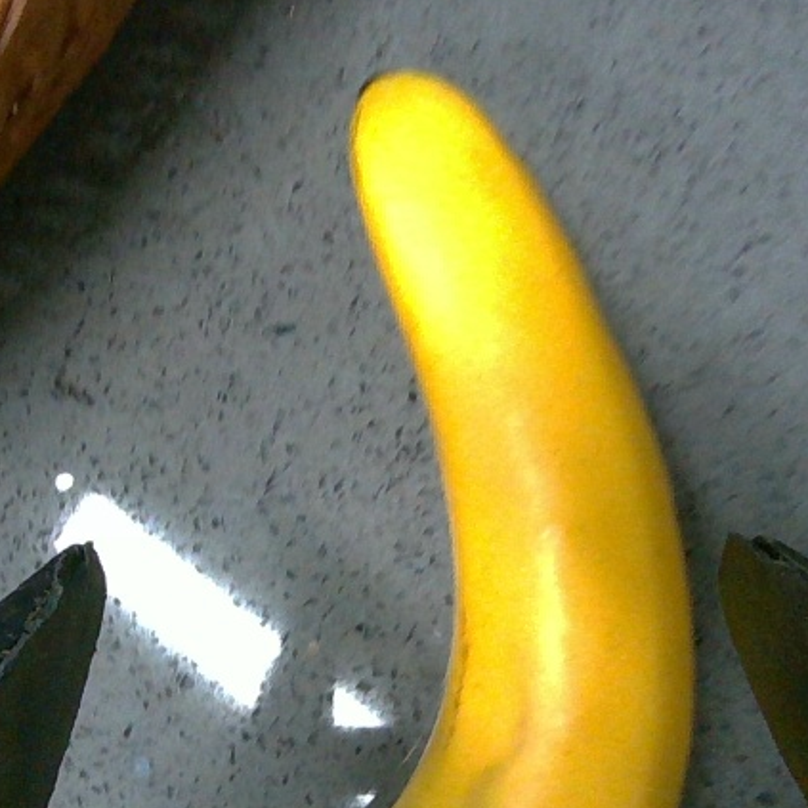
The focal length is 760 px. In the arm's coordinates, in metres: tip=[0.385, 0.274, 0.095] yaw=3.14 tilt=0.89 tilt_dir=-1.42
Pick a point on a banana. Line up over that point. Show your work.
Banana: at (560, 738)
Spot straight below the gripper: (414, 598)
Gap right in the image: about 0.023 m
Gap up in the image: about -0.024 m
Image right, in the arm's axes = (cos(yaw), sin(yaw)) = (cos(3.14), sin(3.14)) = (-1.000, 0.002)
Image up, in the arm's axes = (-sin(yaw), cos(yaw)) = (-0.002, -1.000)
Move = gap right * image right + gap up * image up = 0.023 * (-1.000, 0.002) + (-0.024) * (-0.002, -1.000) = (-0.023, 0.024) m
Goal = tip + move = (0.385, 0.274) + (-0.023, 0.024) = (0.362, 0.298) m
Distance to move = sqrt((-0.023)^2 + 0.024^2) = 0.033 m
Lined up already (within 0.02 m)? 0.033 >= 0.02, so no
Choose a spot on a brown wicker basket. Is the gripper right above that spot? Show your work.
Brown wicker basket: at (4, 8)
Spot straight below the gripper: (414, 598)
Gap right in the image: about -0.065 m
Gap up in the image: about 0.095 m
Image right, in the arm's axes = (cos(yaw), sin(yaw)) = (cos(3.14), sin(3.14)) = (-1.000, 0.002)
Image up, in the arm's axes = (-sin(yaw), cos(yaw)) = (-0.002, -1.000)
Move = gap right * image right + gap up * image up = -0.065 * (-1.000, 0.002) + 0.095 * (-0.002, -1.000) = (0.065, -0.095) m
Goal = tip + move = (0.385, 0.274) + (0.065, -0.095) = (0.450, 0.179) m
Distance to move = sqrt(0.065^2 + (-0.095)^2) = 0.115 m
Lined up (within 0.02 m)? 0.115 >= 0.02, so no
